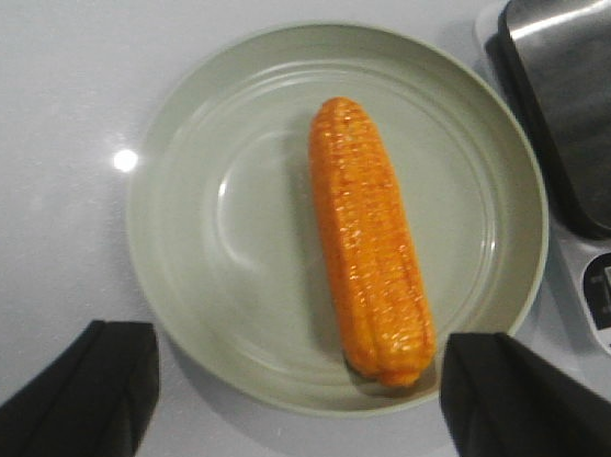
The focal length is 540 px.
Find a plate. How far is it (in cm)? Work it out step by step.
Location: (225, 249)
Opposite edges: (127, 220), (546, 220)
Apparent size = 546 - 127 = 419 px
True size ≈ 19.6 cm
Depth = focal length × true size / apparent size = 540 × 19.6 / 419 = 25.3 cm
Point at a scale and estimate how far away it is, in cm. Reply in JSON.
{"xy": [574, 60], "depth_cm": 28.4}
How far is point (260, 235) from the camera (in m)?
0.269
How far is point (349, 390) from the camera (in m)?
0.238
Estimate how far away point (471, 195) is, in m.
0.283
